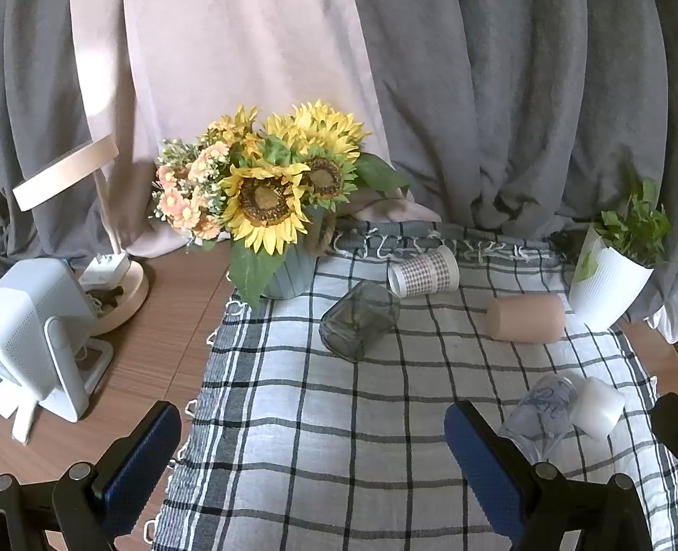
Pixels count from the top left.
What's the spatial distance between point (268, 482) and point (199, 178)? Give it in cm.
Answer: 31.0 centimeters
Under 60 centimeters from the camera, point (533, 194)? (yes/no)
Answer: Yes
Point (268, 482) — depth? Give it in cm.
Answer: 26.7 centimeters
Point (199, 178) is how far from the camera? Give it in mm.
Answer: 285 millimeters
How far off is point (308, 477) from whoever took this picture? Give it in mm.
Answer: 274 millimeters
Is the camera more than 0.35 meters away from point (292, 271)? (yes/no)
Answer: Yes
